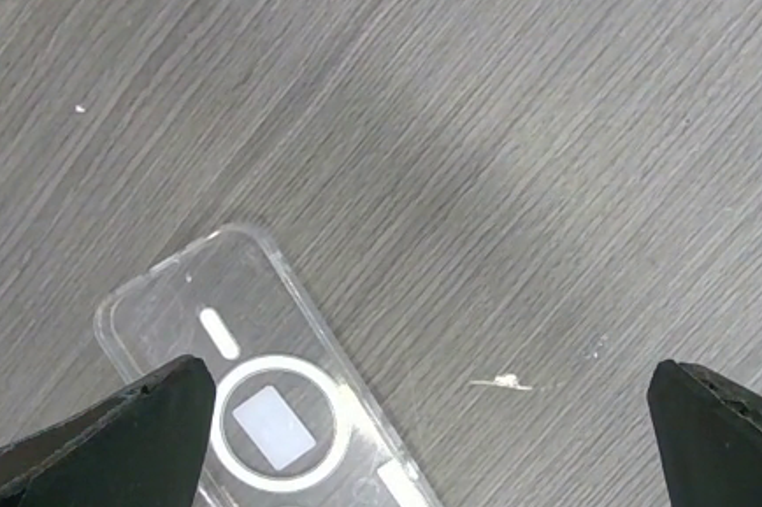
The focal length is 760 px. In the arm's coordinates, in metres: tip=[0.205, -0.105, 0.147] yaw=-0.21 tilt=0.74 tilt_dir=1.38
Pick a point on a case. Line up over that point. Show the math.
Case: at (306, 455)
Where the gripper would land: (456, 277)
Error right in the picture ≈ -0.060 m
Error up in the picture ≈ -0.071 m
Picture right, in the arm's axes = (cos(yaw), sin(yaw)) = (cos(-0.21), sin(-0.21)) = (0.978, -0.208)
Picture up, in the arm's axes = (-sin(yaw), cos(yaw)) = (0.208, 0.978)
Move = error right × picture right + error up × picture up = -0.060 × (0.978, -0.208) + (-0.071) × (0.208, 0.978) = (-0.073, -0.057) m
Goal = tip + move = (0.205, -0.105) + (-0.073, -0.057) = (0.132, -0.162) m
Length of the move = √((-0.073)² + (-0.057)²) = 0.093 m
Already lined up (within 0.02 m)? 0.093 ≥ 0.02, so no
